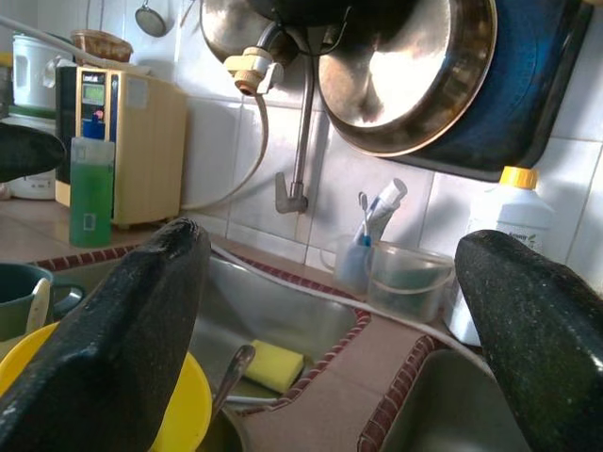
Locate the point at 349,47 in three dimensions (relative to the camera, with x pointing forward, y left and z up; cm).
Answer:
(55.4, -6.9, 25.3)

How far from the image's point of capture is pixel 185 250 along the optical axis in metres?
0.081

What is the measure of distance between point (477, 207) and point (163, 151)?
0.574m

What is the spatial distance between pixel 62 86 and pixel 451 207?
2.497 ft

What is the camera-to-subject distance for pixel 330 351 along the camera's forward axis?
0.422 meters

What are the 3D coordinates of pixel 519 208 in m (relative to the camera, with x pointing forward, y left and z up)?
(0.440, -0.255, 0.012)

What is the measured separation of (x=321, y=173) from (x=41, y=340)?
519 mm

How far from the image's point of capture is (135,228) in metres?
0.736

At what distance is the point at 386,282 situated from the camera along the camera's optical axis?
50.0 cm

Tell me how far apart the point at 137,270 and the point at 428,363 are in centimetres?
46.9

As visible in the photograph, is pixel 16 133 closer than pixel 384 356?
Yes

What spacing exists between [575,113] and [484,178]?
13.3 centimetres

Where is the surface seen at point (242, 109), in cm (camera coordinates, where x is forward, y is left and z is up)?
(74.1, 11.8, 21.6)

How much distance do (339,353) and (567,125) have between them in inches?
16.42

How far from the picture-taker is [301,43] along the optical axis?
567 mm

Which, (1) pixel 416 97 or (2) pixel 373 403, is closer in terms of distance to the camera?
(2) pixel 373 403

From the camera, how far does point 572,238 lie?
497mm

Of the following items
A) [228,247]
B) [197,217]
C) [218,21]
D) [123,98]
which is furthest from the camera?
[197,217]

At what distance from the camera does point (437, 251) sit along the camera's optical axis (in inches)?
23.02

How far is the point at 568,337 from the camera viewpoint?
61 mm

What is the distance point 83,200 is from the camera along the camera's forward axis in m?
0.589

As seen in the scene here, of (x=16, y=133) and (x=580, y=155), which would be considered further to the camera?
(x=580, y=155)

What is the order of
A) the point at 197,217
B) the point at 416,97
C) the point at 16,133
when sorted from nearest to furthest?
the point at 16,133, the point at 416,97, the point at 197,217
